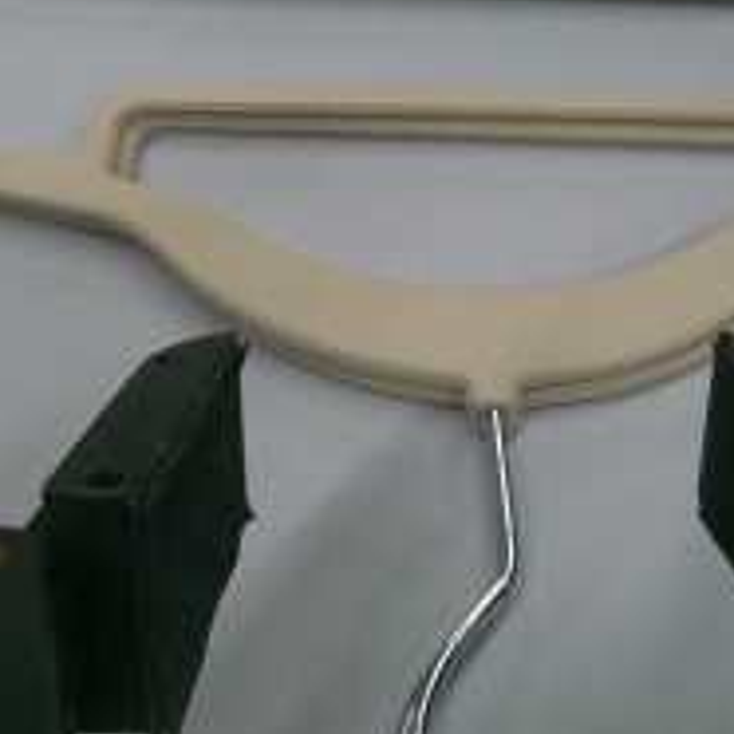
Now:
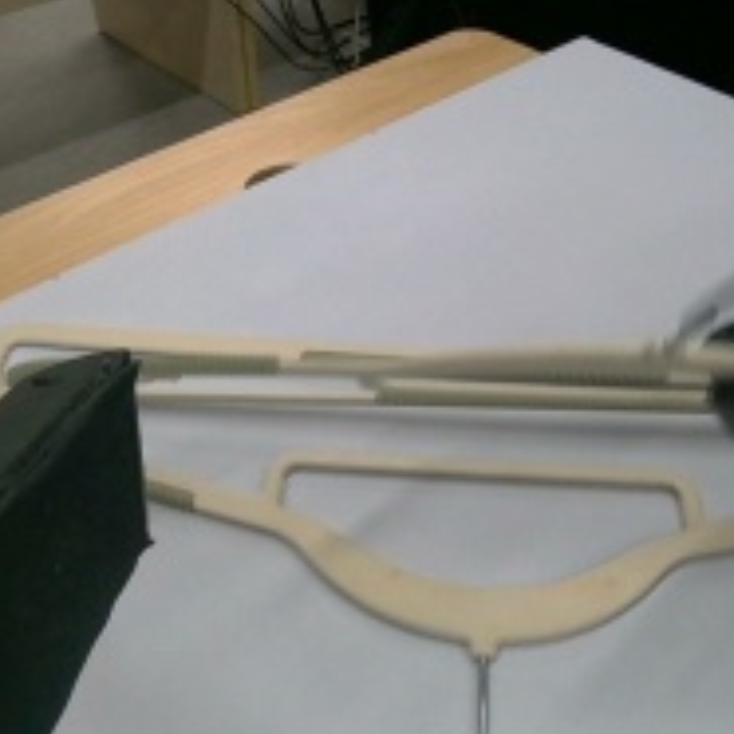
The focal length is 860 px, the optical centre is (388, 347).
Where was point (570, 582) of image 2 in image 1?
[639, 275]
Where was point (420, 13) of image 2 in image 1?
out of view
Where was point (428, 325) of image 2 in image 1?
out of view
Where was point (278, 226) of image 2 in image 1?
out of view
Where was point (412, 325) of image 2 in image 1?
out of view
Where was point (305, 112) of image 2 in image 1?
out of view
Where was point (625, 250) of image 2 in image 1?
out of view
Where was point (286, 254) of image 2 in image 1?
out of view
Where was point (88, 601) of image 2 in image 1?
on the gripper
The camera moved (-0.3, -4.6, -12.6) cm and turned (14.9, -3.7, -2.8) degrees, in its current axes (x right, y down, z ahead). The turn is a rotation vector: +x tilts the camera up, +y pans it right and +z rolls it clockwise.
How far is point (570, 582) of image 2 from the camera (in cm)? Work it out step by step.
Match in image 1: (639, 275)
Lens distortion: small
Without the rotation = (639, 275) rotated by (-14.9, 3.7, 2.8) degrees = (703, 516)
Disparity in x = 703 - 570 = 133 px
Pixels from centre = 703 - 388 = 315 px
Depth = (focal length * move right - pixels from centre * move ahead) / disparity = (860 * (-0.3) - 315 * (-12.6)) / 133 = (-258 - (-3969)) / 133 = 3711 / 133 = 27.9 cm
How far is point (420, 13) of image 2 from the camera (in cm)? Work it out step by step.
Match in image 1: out of view, so can't triangulate
Depth: about 147.2 cm
